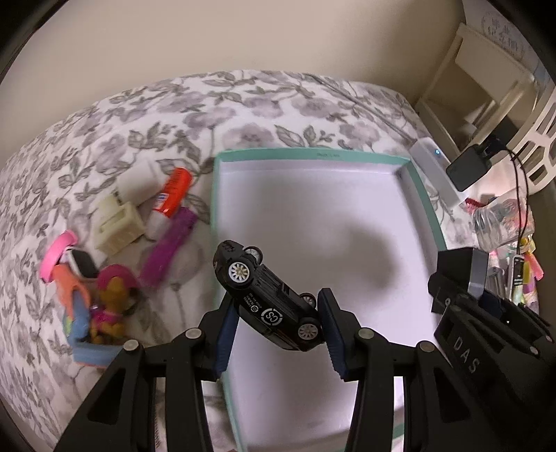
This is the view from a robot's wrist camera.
width of the toy car	1.1 inches
nearest pick (the toy car, the box)	the toy car
estimated depth of the floral bedspread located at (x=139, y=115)	9.7 inches
